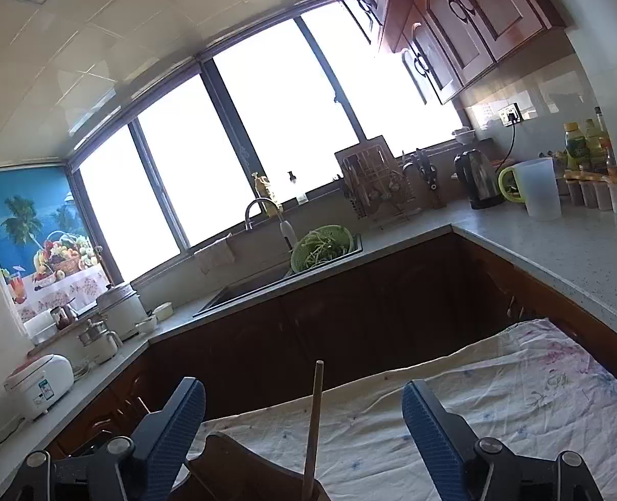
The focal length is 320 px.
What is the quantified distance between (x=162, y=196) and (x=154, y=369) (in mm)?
1194

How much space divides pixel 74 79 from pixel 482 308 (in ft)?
7.385

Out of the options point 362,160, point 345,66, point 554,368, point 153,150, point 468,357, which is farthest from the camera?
point 153,150

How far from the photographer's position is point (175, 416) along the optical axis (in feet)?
0.284

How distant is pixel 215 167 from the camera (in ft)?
6.310

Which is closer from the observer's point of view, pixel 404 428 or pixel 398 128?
pixel 404 428

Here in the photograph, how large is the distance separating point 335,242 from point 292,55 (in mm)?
1271

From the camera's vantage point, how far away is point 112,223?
207.5 cm

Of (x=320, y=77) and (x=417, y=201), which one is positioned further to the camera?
(x=320, y=77)

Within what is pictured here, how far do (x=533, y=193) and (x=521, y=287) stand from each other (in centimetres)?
28.8

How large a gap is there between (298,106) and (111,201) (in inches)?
59.87

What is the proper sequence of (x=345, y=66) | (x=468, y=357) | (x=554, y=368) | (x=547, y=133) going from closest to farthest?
1. (x=554, y=368)
2. (x=468, y=357)
3. (x=547, y=133)
4. (x=345, y=66)

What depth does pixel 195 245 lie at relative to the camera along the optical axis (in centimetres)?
199.9

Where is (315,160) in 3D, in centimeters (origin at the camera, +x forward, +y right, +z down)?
(181.0, 4.3, -53.6)

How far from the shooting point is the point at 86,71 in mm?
1208

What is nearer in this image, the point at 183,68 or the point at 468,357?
the point at 468,357

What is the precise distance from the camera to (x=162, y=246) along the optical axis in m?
2.059

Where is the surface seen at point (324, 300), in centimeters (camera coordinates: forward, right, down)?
(118.8, 6.3, 19.0)

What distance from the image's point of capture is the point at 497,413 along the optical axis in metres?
0.294

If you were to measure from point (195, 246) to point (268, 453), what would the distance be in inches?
70.02

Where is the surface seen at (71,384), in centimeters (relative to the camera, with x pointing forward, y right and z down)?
(102.2, -107.5, 55.6)

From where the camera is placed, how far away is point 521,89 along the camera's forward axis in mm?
964

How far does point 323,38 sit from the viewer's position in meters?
1.665
